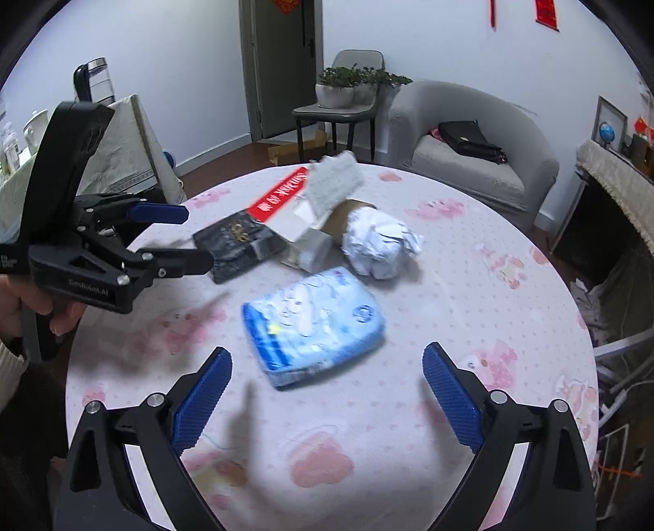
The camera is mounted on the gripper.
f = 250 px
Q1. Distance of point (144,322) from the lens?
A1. ~16 cm

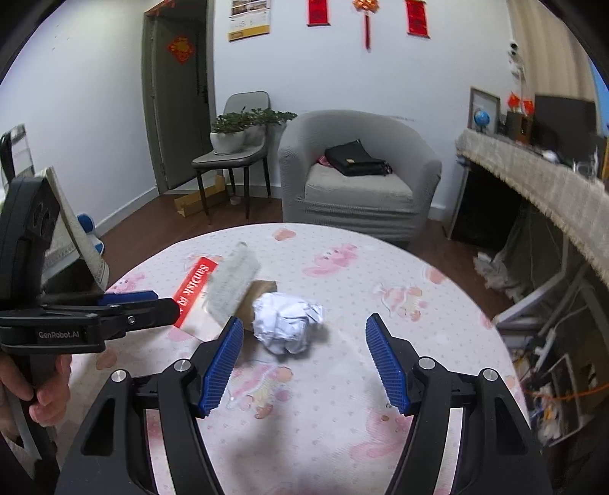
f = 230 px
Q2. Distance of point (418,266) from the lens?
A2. ~27 cm

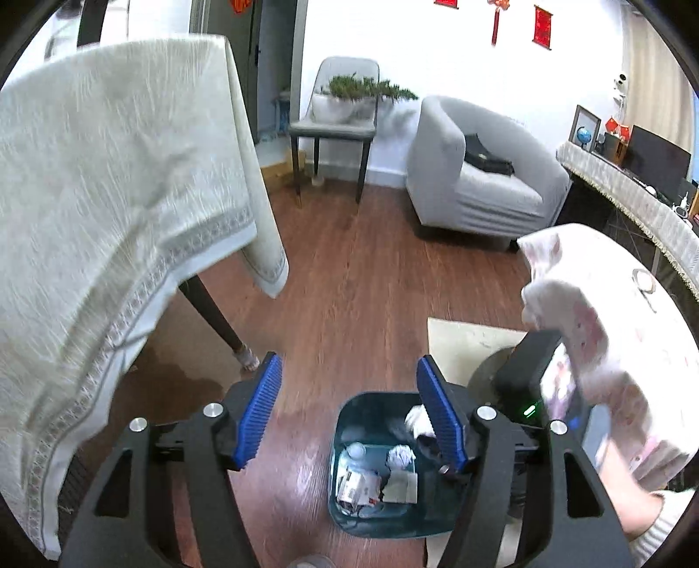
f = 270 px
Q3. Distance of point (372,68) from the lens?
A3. ~110 cm

